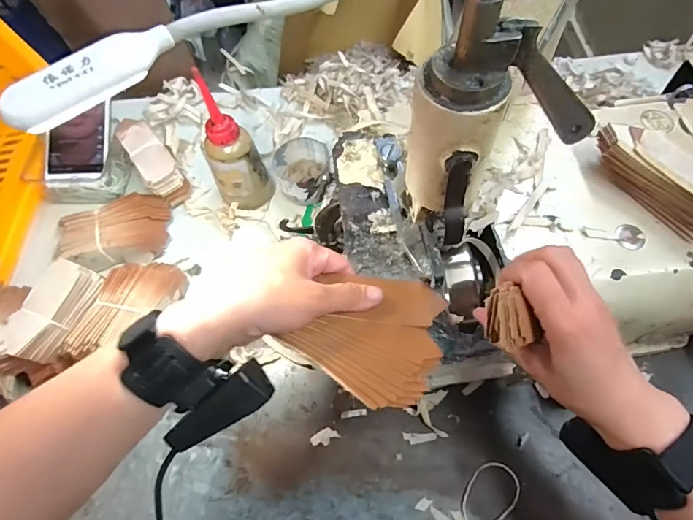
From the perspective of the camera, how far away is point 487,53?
0.614ft

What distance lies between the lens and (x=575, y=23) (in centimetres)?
97.2

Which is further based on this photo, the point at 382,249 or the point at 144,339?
the point at 382,249

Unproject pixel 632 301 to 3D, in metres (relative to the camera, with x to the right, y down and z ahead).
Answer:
(0.238, 0.035, 0.335)

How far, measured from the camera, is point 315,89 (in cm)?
60.2

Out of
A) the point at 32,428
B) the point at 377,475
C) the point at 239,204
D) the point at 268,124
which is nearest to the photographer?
the point at 32,428

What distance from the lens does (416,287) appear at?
334 millimetres

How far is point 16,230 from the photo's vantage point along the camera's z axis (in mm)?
529

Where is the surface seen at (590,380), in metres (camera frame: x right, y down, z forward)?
(0.155, 0.076, 0.258)

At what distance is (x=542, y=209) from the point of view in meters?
0.359

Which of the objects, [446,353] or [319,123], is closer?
[446,353]

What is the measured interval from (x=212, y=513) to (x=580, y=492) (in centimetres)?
34.3

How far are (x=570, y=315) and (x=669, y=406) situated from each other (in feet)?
0.287

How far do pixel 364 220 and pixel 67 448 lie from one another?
0.254m

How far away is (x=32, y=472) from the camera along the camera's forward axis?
0.760ft

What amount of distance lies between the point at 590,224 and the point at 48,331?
0.512 meters

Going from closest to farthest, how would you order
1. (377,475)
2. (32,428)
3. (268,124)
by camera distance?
(32,428) < (377,475) < (268,124)

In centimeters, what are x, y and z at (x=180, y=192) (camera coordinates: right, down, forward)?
(-20.3, -8.3, 52.9)

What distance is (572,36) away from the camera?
0.971 m

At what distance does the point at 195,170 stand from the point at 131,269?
0.172m

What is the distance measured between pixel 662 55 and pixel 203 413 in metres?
0.763

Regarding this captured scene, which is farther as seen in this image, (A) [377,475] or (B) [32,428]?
(A) [377,475]

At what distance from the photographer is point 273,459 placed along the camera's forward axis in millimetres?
417
